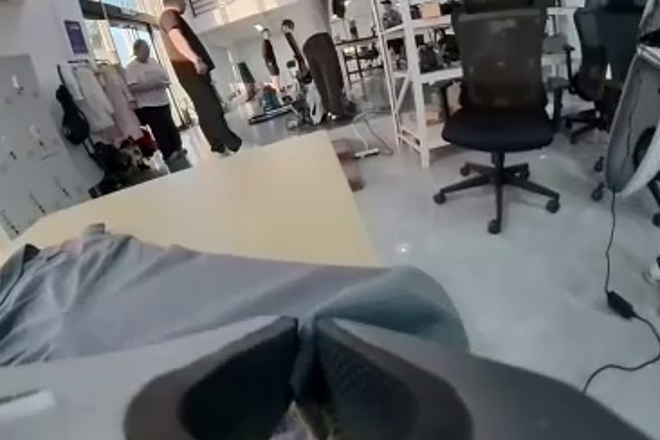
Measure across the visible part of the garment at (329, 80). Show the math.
Physical size ≈ 77.3 cm
Edge pixels: (314, 35), (341, 115)
Size in pixels = √((341 - 314)² + (115 - 35)²) = 84 px
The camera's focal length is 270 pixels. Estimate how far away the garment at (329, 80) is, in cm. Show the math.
Distance from the camera = focal length × physical size / size in pixels = 270 × 77.3 / 84 = 248.5 cm
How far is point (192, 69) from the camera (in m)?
2.06
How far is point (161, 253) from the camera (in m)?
0.31
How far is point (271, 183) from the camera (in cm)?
43.9
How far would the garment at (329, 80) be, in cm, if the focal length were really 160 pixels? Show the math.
Distance from the camera = focal length × physical size / size in pixels = 160 × 77.3 / 84 = 147.2 cm
